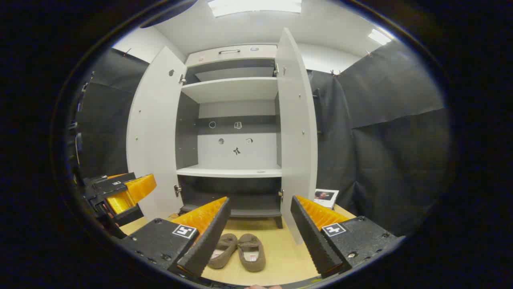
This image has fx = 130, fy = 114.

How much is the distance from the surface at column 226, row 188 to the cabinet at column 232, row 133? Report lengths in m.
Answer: 0.388 meters
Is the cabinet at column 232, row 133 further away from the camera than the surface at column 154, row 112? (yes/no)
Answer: yes
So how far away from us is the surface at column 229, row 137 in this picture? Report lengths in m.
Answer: 0.744 meters
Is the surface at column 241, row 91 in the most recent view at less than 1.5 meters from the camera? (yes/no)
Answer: yes
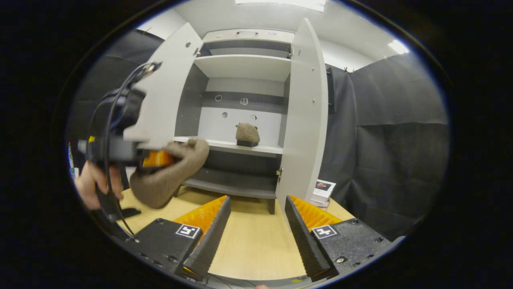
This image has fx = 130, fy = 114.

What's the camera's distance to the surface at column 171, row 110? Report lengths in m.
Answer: 0.413 meters
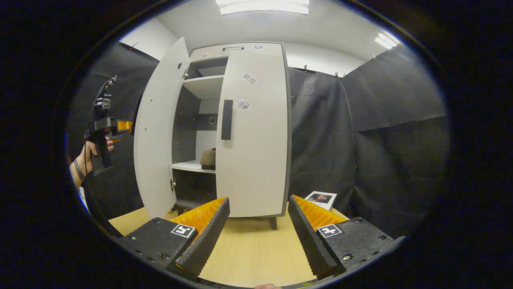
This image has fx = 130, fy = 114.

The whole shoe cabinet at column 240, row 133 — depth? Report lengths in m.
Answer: 0.430 meters
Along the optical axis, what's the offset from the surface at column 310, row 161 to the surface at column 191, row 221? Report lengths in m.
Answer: -0.919 meters
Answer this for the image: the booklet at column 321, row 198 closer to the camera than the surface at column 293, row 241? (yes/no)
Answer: no
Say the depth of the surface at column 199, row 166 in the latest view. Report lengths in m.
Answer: 0.489 meters
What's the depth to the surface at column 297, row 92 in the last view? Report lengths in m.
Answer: 1.010 meters
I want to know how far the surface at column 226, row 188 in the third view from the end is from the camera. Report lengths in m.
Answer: 0.726 meters
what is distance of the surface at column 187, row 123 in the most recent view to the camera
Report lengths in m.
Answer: 0.608 meters
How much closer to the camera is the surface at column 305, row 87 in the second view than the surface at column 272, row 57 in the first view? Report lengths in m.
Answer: 0.210 meters
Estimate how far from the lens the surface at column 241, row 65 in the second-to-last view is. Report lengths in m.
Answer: 0.518 meters
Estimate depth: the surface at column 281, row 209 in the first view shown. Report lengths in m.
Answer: 0.455 meters
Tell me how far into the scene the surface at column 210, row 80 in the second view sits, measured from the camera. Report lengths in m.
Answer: 0.685 meters
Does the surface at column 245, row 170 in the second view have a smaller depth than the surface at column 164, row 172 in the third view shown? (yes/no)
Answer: no
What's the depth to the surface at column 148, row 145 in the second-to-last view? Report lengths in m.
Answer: 0.307 meters
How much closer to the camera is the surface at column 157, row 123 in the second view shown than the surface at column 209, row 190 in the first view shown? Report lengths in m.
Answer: 0.367 meters
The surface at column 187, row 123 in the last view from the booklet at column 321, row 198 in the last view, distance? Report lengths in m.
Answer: 0.886 meters
